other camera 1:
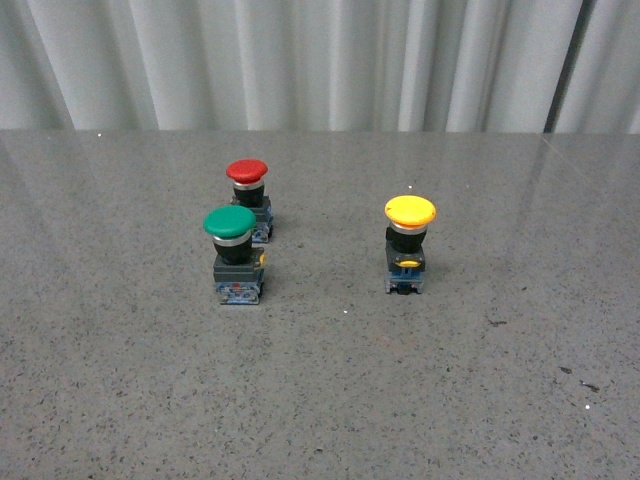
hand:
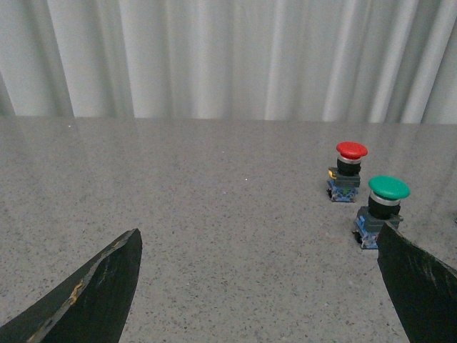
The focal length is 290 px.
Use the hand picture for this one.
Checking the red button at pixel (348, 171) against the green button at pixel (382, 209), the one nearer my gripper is the green button.
